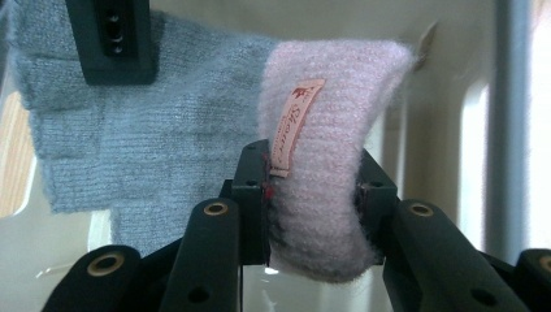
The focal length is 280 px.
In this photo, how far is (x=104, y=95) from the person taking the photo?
4.57 inches

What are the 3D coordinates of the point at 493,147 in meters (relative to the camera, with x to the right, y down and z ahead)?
(0.115, -0.005, 0.148)

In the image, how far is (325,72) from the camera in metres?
0.091

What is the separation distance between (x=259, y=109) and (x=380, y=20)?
0.121 m

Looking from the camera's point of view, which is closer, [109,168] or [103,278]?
[103,278]

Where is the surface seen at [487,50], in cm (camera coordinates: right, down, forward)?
(11.9, -6.0, 15.7)

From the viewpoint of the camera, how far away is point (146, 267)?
0.058 meters

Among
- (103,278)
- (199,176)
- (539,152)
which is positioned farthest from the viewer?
(539,152)

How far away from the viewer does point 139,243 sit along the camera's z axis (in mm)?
106

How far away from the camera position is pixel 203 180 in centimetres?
10.8

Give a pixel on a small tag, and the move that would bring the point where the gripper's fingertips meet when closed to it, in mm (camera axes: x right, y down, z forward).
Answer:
(295, 128), offset (-3, -16, -26)

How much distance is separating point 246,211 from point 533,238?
14.9 centimetres

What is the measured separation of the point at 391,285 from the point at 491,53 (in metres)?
0.155

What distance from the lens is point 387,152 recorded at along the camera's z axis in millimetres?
166

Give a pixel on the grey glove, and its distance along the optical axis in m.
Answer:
(130, 130), 0.109 m

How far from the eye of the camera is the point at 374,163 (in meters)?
0.086

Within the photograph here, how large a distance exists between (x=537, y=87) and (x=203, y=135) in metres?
0.171

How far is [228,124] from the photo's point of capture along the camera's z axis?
114mm
